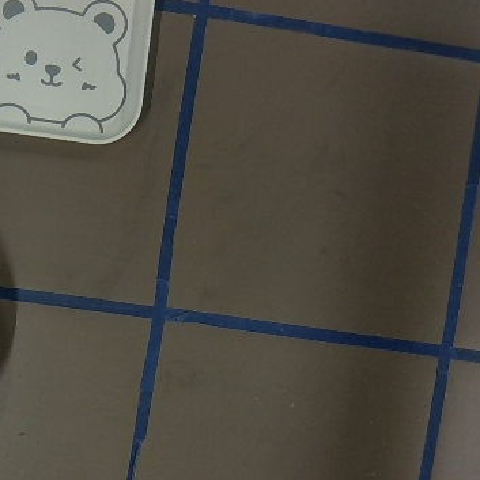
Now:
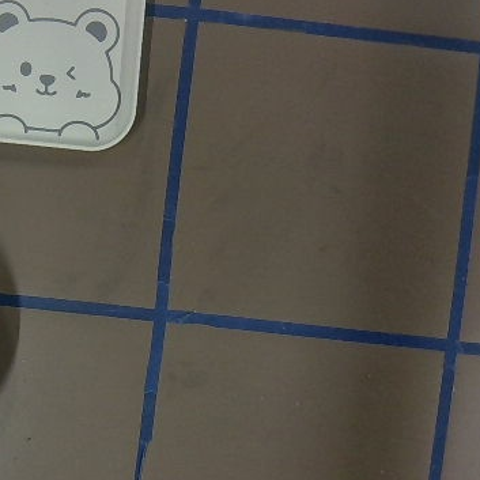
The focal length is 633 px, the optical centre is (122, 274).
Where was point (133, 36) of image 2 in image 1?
[142, 29]
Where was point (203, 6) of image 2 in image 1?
[212, 2]
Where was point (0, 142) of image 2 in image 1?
[2, 131]
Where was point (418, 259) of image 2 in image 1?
[415, 264]
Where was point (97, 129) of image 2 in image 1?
[101, 123]
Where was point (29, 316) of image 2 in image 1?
[26, 310]
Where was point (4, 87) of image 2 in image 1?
[8, 76]
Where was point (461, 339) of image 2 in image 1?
[455, 345]
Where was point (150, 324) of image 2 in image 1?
[148, 321]
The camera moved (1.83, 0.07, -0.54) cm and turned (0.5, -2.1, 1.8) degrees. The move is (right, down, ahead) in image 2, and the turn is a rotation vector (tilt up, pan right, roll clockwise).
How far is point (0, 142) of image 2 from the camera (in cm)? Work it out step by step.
Match in image 1: (2, 131)
Lens distortion: small
Without the rotation = (2, 131) rotated by (-0.5, 2.1, -1.8) degrees = (22, 141)
Parallax in x = 22 - 0 = 22 px
Pixels from centre = 22 - 122 = -100 px
Depth = (focal length * move right - pixels from centre * move ahead) / parallax = (633 * 1.83 - (-100) * (-0.54)) / 22 = (1158.39 - 54) / 22 = 1104.39 / 22 = 50.2 cm
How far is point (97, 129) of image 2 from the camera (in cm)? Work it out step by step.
Match in image 1: (101, 123)
Lens distortion: small
Without the rotation = (101, 123) rotated by (-0.5, 2.1, -1.8) degrees = (120, 129)
Parallax in x = 120 - 97 = 23 px
Pixels from centre = 120 - 122 = -2 px
Depth = (focal length * move right - pixels from centre * move ahead) / parallax = (633 * 1.83 - (-2) * (-0.54)) / 23 = (1158.39 - 1.08) / 23 = 1157.31 / 23 = 50.3 cm
